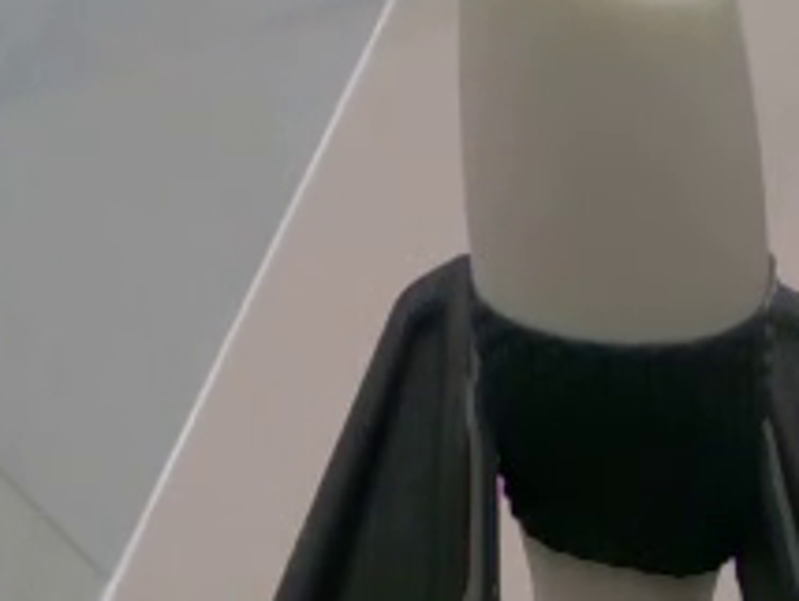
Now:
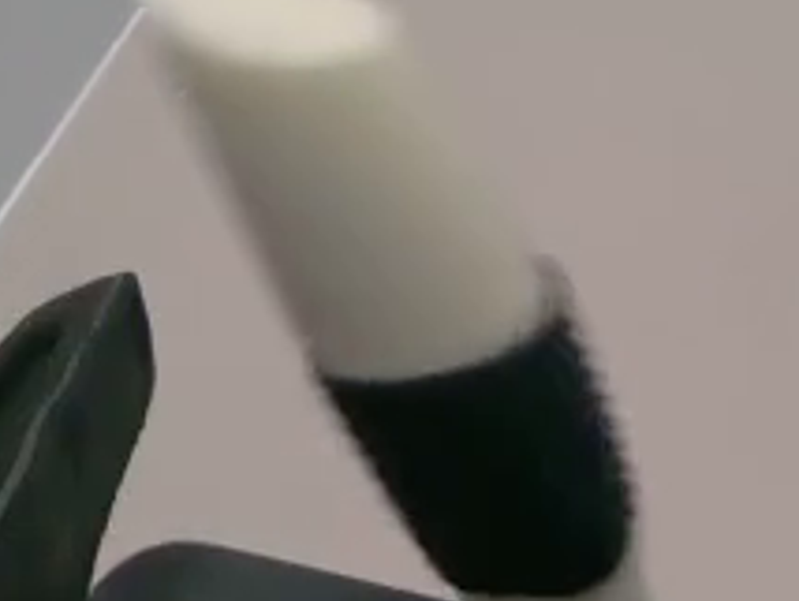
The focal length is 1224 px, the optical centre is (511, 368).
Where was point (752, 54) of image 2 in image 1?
out of view
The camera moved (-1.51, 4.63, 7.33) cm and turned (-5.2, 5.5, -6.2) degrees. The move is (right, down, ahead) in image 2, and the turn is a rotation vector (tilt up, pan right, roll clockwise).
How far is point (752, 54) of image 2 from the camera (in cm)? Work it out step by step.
Match in image 1: out of view, so can't triangulate
Depth by eye: about 57.4 cm
